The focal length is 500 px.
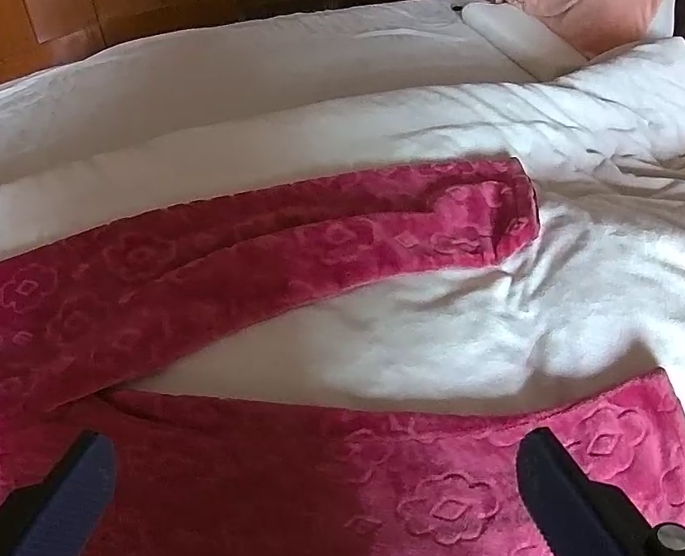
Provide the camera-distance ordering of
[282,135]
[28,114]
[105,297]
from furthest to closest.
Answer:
[28,114], [282,135], [105,297]

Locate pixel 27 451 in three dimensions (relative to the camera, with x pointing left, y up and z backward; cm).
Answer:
(33.4, -18.4, -43.1)

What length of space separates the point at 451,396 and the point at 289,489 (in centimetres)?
18.7

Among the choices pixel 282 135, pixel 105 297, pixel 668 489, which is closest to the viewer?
pixel 668 489

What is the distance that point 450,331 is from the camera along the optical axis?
0.535m

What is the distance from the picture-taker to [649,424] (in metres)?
0.406

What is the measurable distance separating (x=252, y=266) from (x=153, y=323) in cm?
12.7

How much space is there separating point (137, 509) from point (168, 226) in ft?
1.170

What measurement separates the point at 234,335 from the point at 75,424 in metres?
0.201

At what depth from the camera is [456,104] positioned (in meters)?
0.789

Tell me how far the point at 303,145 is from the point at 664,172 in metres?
0.596

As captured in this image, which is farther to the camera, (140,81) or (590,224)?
(140,81)

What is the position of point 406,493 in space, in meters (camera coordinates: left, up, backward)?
(-0.061, -0.197, -0.427)

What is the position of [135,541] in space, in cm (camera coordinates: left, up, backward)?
(19.2, -24.7, -39.1)

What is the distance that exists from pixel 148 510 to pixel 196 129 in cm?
58.5

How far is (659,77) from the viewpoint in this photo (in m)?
0.743

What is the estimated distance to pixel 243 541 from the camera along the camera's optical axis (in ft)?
1.301

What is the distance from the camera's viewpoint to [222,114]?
3.626 ft

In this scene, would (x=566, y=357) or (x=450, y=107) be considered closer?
(x=566, y=357)

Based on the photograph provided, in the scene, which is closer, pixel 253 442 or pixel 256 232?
pixel 253 442

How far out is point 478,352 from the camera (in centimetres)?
52.1

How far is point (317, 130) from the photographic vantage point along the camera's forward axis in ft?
2.464

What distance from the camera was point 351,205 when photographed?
0.640 m
